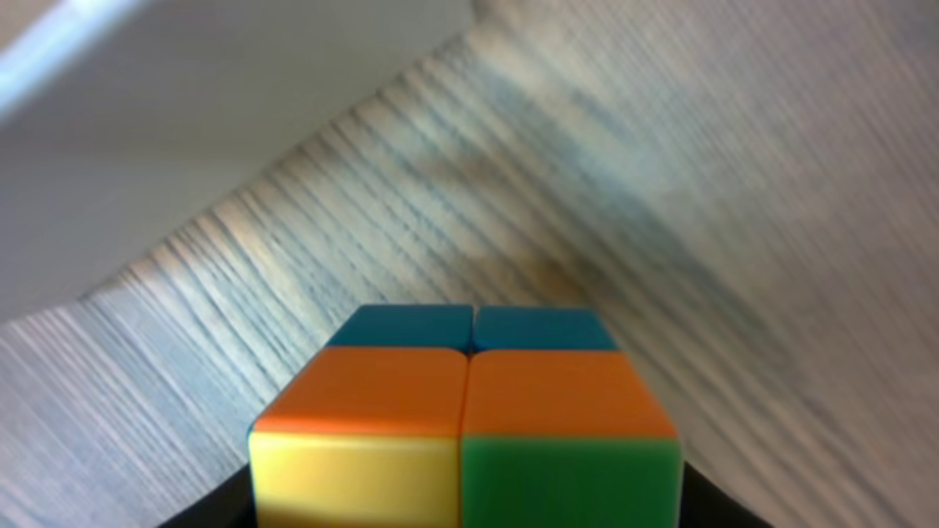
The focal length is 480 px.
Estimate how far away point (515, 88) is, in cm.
15.5
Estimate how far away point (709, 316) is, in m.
0.163
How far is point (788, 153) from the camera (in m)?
0.151
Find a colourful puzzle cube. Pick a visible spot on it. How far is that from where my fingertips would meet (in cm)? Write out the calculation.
Where the fingertips would meet: pixel (464, 436), depth ≈ 9.5 cm
Colourful puzzle cube: pixel (572, 448), depth ≈ 5.5 cm
Ahead = object depth − fingertip depth = 5.5 − 9.5 = -4.0 cm
Right of the fingertips ≈ 1.3 cm
Down from the fingertips ≈ -1.3 cm
Total distance = √(ahead² + right² + down²) = √((-4.0)² + 1.3² + (-1.3)²) = 4.4 cm
